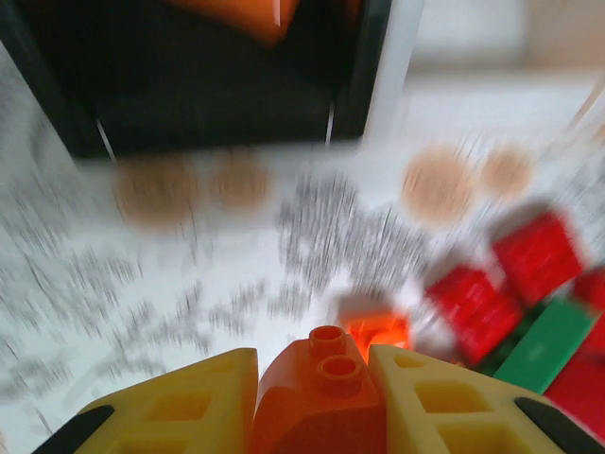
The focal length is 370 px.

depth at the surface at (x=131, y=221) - 0.18 m
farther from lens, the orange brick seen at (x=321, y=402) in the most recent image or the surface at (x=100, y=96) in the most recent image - the surface at (x=100, y=96) in the most recent image
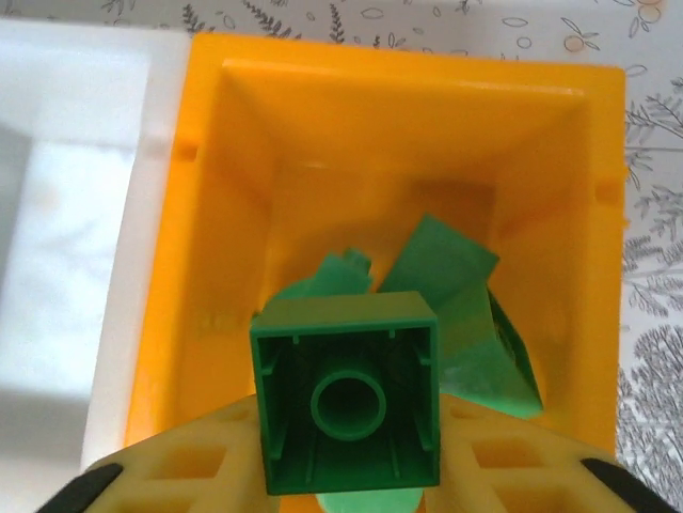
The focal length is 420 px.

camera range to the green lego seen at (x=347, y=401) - 0.08 m
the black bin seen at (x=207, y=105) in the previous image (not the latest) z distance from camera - 0.15 m
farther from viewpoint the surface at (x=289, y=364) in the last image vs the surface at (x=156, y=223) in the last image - the surface at (x=156, y=223) in the last image
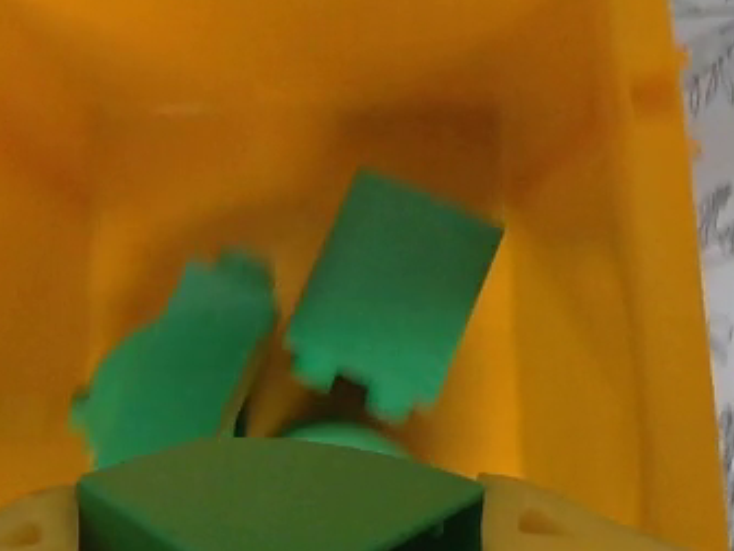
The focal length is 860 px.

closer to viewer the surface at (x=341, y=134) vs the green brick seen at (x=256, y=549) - the green brick seen at (x=256, y=549)
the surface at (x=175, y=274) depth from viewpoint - 0.20 m
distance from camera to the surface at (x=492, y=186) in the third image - 0.20 m
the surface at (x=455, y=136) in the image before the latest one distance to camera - 0.14 m
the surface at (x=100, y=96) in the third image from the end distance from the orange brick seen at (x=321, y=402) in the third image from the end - 0.13 m
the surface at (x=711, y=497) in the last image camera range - 0.12 m
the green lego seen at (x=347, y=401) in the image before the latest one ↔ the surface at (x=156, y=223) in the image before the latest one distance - 0.07 m
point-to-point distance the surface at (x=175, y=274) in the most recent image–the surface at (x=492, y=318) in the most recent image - 0.07 m
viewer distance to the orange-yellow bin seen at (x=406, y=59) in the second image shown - 0.11 m
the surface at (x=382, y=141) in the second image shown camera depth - 0.15 m
